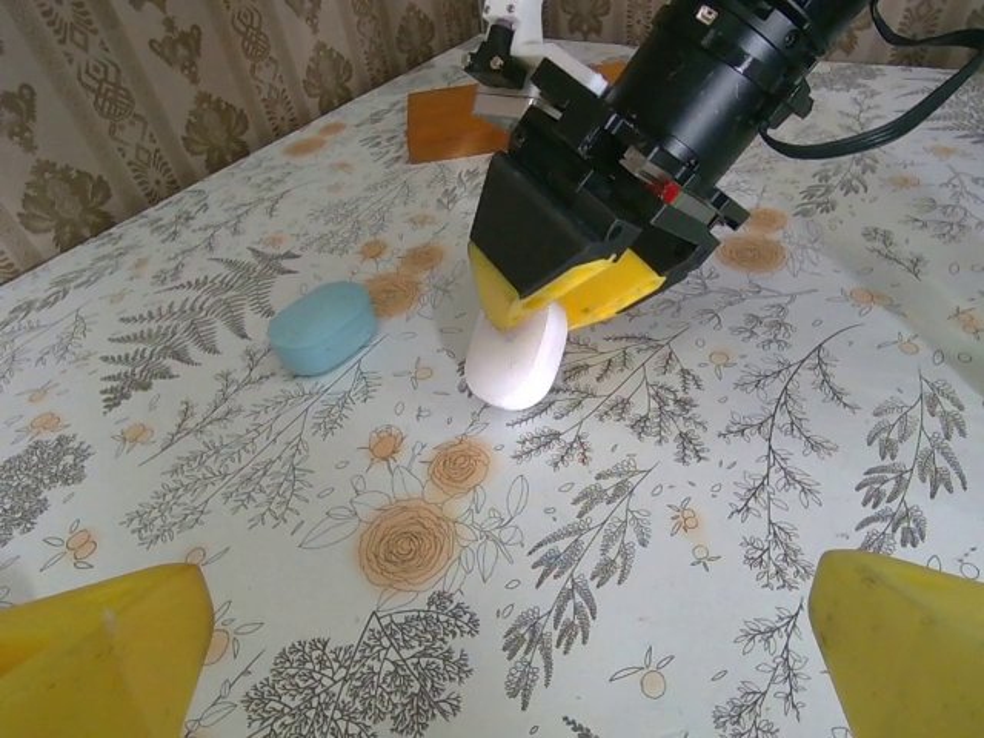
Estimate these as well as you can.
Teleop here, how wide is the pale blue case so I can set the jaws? Approximately 0.056 meters.
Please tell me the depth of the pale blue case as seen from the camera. Approximately 0.306 meters.
